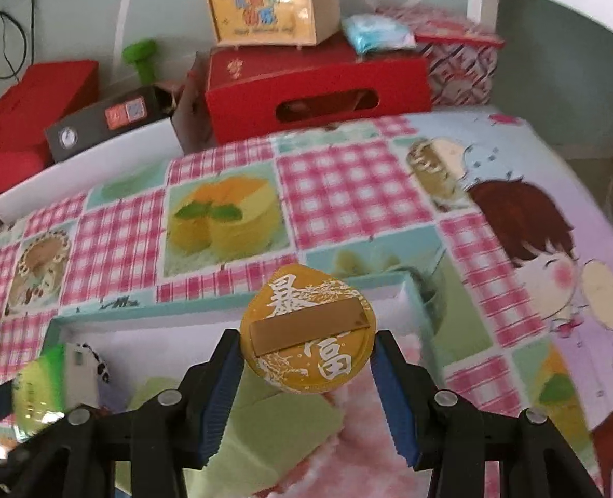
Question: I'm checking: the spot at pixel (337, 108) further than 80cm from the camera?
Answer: no

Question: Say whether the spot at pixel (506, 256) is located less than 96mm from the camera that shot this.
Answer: no

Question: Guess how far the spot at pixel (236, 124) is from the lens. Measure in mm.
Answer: 409mm

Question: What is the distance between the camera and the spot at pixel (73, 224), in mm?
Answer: 308mm

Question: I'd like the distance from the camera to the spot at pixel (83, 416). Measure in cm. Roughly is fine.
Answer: 6cm

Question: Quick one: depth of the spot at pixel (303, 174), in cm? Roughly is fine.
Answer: 31cm

